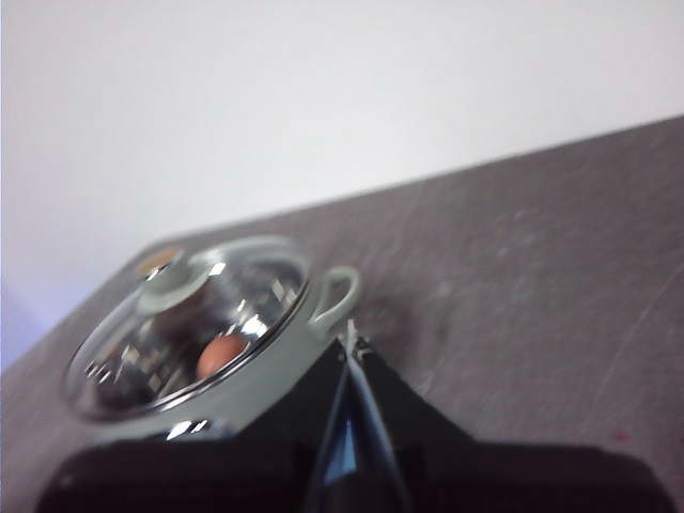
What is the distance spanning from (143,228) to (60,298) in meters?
0.461

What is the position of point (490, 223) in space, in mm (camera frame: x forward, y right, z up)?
(615, 178, 40)

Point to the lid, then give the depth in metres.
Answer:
[192,326], 0.502 metres

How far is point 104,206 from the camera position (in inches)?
42.78

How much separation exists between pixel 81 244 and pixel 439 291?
3.251 ft

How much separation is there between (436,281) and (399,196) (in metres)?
0.275

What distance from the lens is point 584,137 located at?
711 mm

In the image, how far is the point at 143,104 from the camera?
90.9 cm

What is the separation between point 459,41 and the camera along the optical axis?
0.696m

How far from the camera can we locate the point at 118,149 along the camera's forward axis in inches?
38.74

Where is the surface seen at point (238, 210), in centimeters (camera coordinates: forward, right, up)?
(99.8, -23.2, 9.3)

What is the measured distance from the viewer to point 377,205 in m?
0.799

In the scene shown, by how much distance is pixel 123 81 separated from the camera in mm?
893

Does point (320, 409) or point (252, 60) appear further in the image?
point (252, 60)

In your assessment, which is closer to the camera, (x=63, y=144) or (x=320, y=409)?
(x=320, y=409)

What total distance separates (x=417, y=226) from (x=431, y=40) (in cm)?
27.4

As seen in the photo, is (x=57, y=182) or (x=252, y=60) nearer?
(x=252, y=60)

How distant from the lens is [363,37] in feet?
2.403
